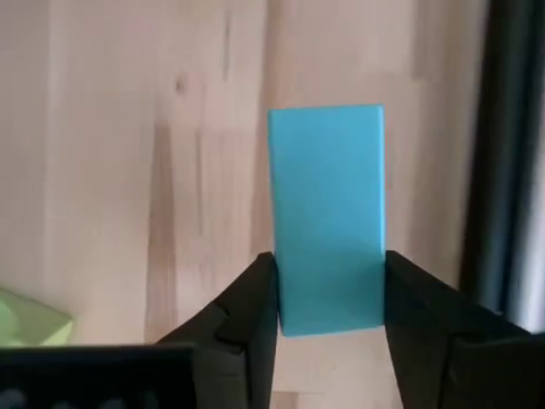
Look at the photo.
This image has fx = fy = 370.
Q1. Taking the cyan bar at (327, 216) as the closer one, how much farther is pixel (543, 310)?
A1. 74 mm

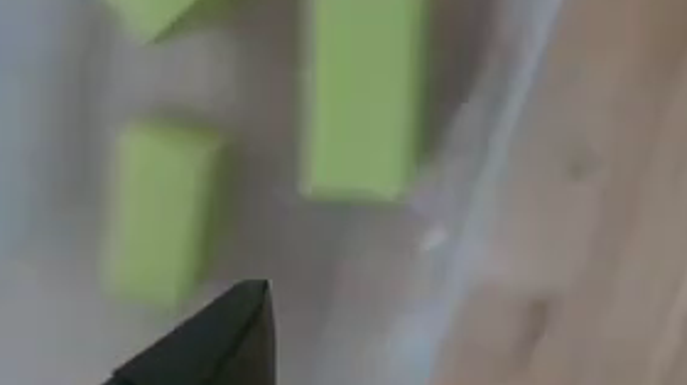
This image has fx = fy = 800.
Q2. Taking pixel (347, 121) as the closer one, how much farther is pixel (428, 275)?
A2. 49 mm

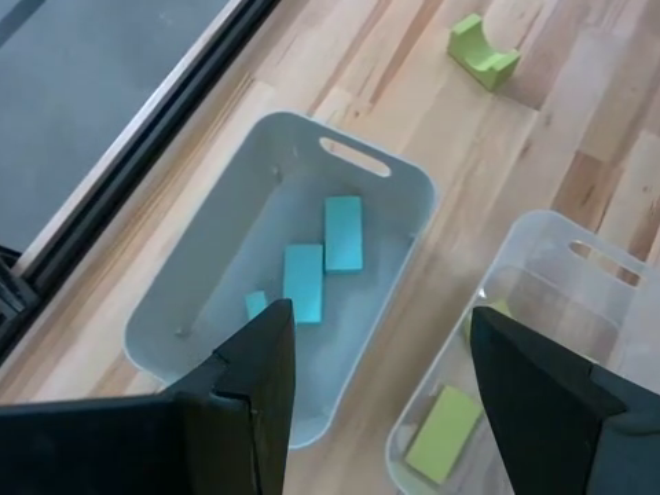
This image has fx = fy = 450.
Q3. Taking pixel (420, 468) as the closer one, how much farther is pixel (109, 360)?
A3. 56 mm

